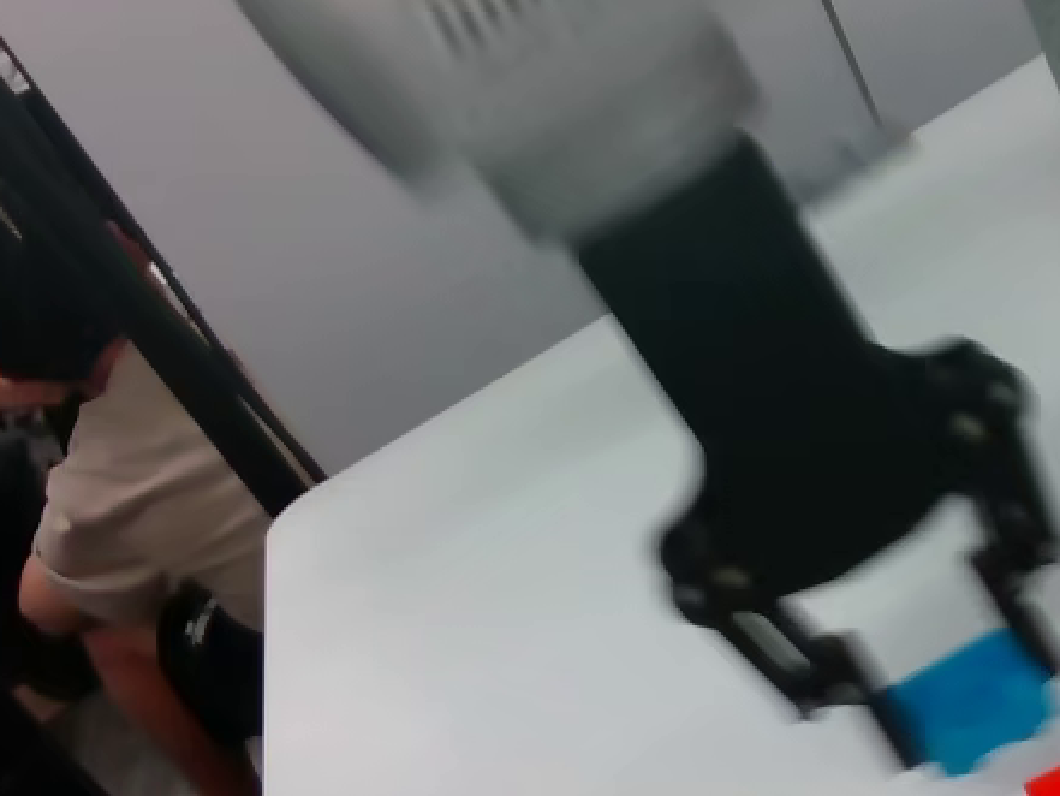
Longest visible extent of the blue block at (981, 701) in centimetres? 3.5 centimetres
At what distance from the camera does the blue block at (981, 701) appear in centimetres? 35.7 centimetres
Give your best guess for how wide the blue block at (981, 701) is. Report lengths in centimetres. 2.4 centimetres
